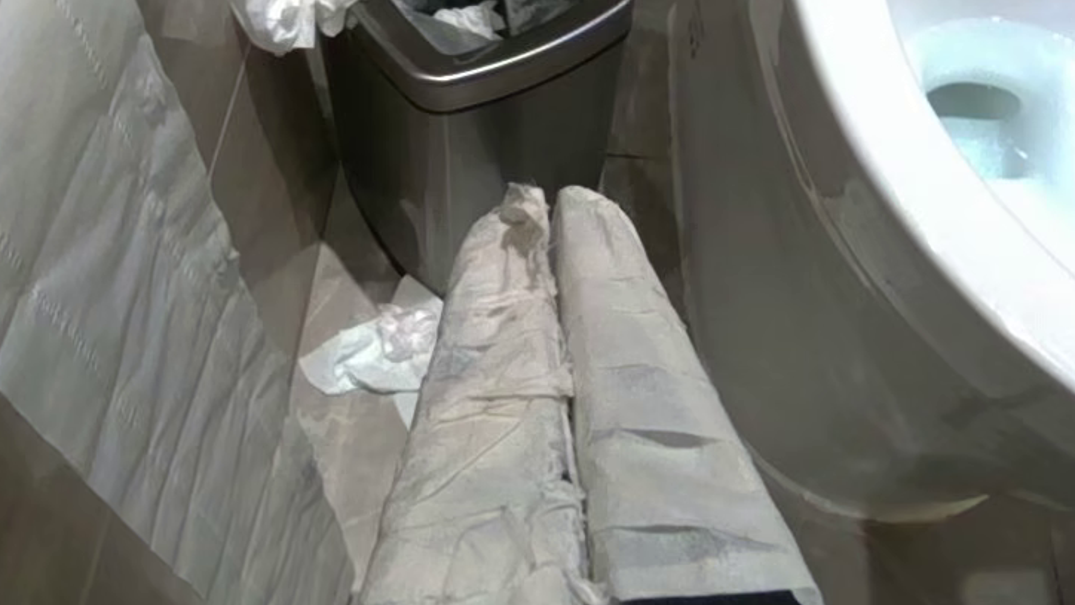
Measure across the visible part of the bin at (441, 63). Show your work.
True size ~ 20.9 cm
Endpoints: (327, 84), (629, 29)
Size in the image = sqrt((629 - 327)**2 + (84 - 29)**2) = 307 px
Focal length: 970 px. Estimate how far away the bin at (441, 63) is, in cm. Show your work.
Distance = focal length * true size / size in the image = 970 * 20.9 / 307 = 66.0 cm
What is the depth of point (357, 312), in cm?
82.6
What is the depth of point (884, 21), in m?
0.442
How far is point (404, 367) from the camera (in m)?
0.789
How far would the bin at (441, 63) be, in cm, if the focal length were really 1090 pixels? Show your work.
Distance = focal length * true size / size in the image = 1090 * 20.9 / 307 = 74.2 cm
